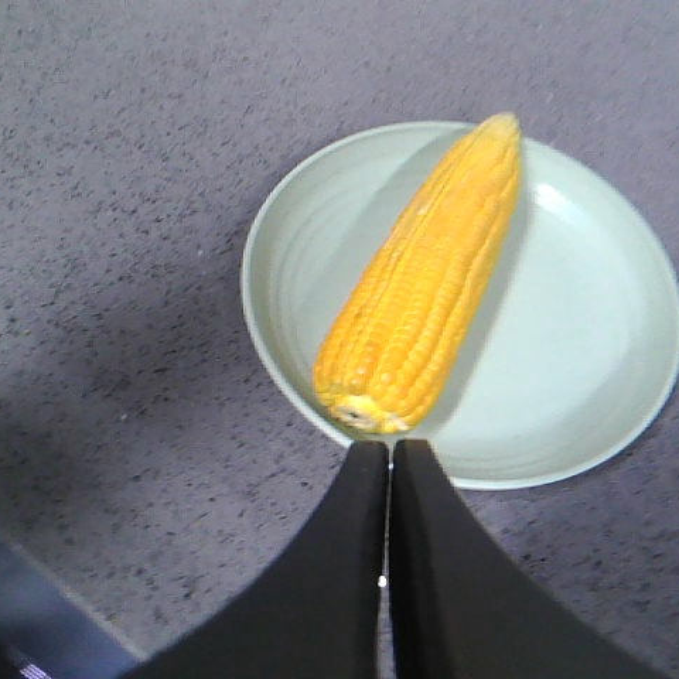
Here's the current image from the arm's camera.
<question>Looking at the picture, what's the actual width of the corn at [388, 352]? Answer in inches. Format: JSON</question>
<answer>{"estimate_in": 1.8}</answer>
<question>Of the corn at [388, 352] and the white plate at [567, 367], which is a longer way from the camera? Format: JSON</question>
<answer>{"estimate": "white plate"}</answer>
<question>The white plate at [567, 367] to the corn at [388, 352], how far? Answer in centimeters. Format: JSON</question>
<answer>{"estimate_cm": 9.5}</answer>
